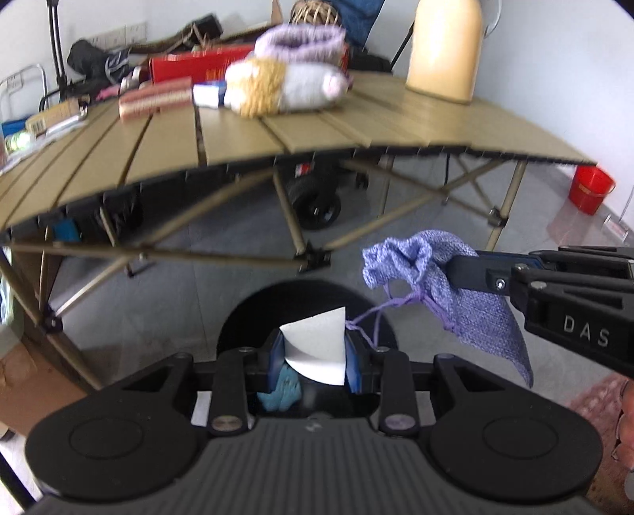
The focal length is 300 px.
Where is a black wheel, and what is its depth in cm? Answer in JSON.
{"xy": [316, 203], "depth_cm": 86.9}
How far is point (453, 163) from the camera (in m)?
1.473
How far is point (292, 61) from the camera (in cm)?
25.3
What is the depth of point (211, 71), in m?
0.376
